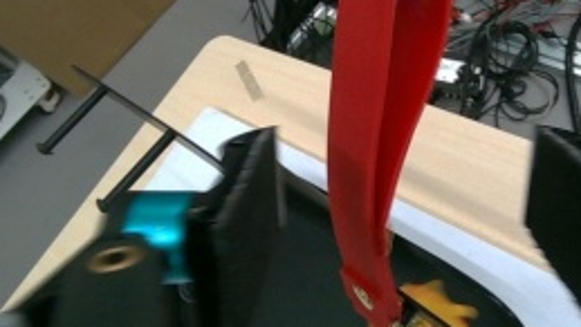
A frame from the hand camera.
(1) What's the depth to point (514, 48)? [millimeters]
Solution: about 1056 millimeters
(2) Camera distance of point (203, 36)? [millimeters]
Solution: about 1662 millimeters
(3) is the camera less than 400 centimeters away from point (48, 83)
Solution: yes
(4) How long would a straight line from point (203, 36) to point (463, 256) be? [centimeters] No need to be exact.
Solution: about 149 centimeters
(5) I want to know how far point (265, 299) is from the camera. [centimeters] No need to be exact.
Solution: about 37 centimeters
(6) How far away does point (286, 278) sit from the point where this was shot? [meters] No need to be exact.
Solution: about 0.37 meters
